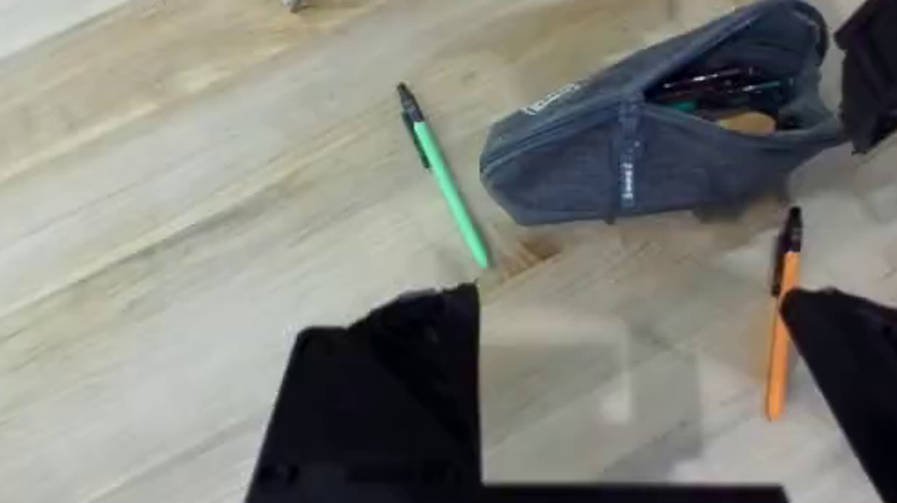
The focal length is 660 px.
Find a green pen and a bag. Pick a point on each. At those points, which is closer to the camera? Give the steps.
Green pen: pixel (411, 112), depth: about 47.0 cm
Bag: pixel (606, 155), depth: about 40.8 cm
Depths: 40.8 < 47.0
Closer to the camera: bag
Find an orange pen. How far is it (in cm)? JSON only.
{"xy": [788, 246], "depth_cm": 45.3}
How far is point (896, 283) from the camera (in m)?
0.457
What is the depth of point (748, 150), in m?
0.413
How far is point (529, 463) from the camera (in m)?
0.429
